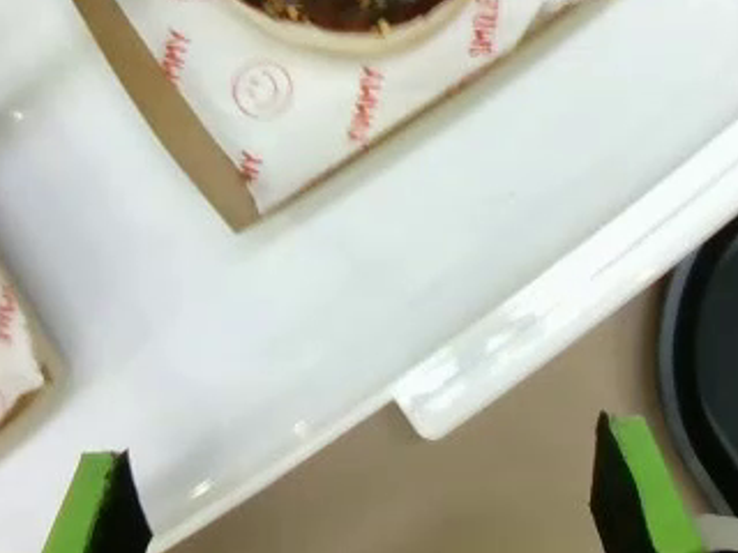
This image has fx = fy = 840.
<question>Give me the range from the camera to the surface at x=720, y=114. [centimeters]</question>
<answer>About 22.9cm</answer>
<question>Can you tell how far the surface at x=252, y=436 is from the camera? [centimeters]</question>
<answer>About 24.0cm</answer>
<question>how far is it the surface at x=261, y=448 to the surface at x=702, y=367
[centimeters]</question>
<answer>About 13.1cm</answer>
<question>How far is the surface at x=372, y=339 to the surface at x=720, y=114? [centimeters]</question>
<answer>About 12.2cm</answer>
